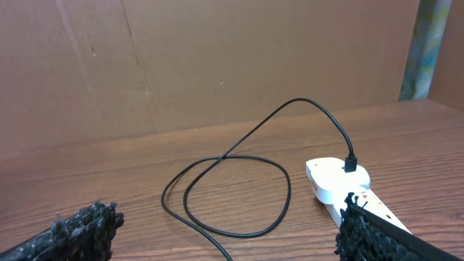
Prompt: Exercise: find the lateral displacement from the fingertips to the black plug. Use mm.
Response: 152 millimetres right

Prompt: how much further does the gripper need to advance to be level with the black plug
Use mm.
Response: around 184 millimetres

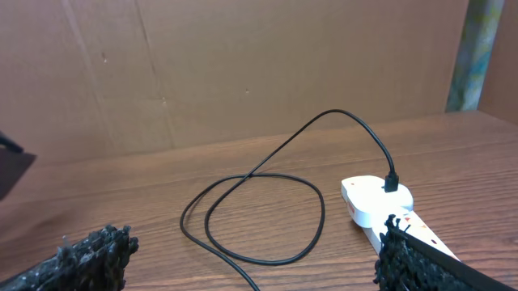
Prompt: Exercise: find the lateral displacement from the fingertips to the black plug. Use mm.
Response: 152 millimetres right

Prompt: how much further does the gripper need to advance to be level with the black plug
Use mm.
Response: around 184 millimetres

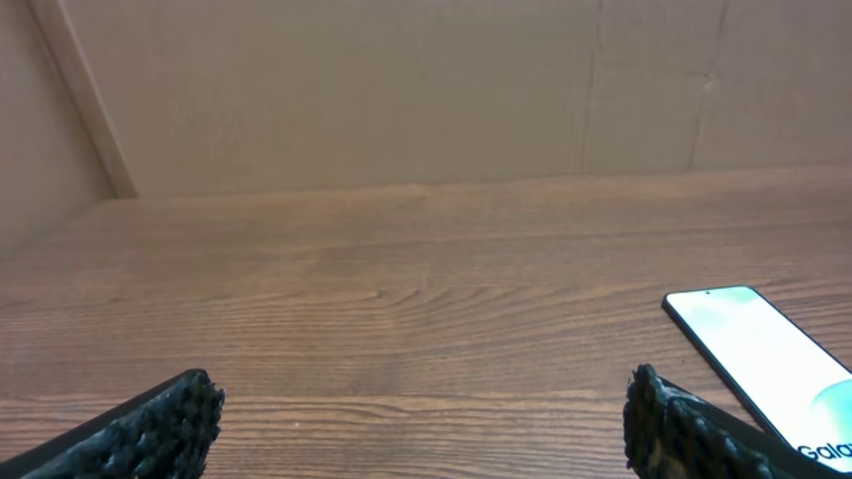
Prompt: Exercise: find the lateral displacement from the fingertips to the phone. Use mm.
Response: 236 millimetres right

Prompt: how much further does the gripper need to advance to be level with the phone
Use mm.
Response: around 140 millimetres

